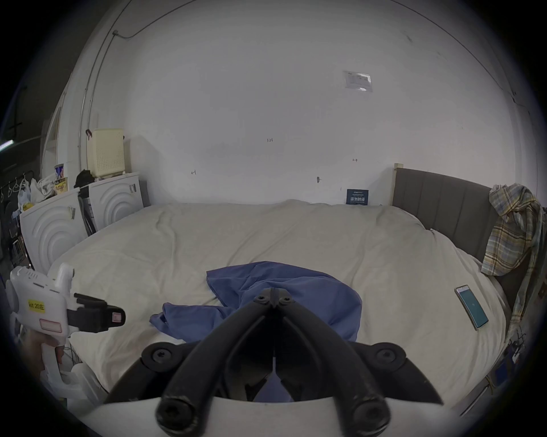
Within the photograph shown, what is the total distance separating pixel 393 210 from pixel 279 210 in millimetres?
730

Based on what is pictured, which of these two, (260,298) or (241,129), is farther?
(241,129)

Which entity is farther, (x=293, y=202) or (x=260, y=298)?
(x=293, y=202)

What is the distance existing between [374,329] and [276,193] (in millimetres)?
1039

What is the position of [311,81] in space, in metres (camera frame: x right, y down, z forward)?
(0.269, -0.977, 0.861)

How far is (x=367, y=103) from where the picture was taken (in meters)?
0.850

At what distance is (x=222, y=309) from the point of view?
0.993ft

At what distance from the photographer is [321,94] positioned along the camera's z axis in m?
0.886

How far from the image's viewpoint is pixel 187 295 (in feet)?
1.095

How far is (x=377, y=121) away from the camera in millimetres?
881

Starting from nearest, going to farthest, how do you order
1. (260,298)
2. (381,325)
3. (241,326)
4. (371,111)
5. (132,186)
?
1. (241,326)
2. (260,298)
3. (381,325)
4. (371,111)
5. (132,186)

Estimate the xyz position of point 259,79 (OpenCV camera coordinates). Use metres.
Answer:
(-0.098, -1.017, 0.897)

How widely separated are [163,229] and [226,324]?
81.2 centimetres

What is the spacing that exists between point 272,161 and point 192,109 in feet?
2.696

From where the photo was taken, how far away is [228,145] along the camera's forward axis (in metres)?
1.098

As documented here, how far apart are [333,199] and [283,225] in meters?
0.587

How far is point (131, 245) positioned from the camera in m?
0.534

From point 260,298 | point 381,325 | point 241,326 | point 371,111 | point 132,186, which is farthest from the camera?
point 132,186

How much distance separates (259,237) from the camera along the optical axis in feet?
2.047

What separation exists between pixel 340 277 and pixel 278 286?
227mm

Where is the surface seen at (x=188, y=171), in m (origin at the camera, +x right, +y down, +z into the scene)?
(-0.715, -0.397, 1.204)

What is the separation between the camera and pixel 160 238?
1.962 ft
